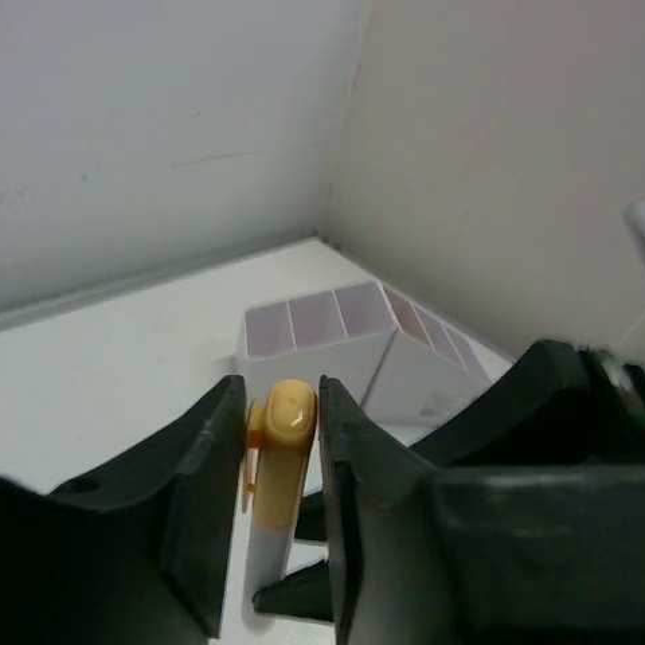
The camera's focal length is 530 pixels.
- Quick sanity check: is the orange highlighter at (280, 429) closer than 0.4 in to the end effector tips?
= no
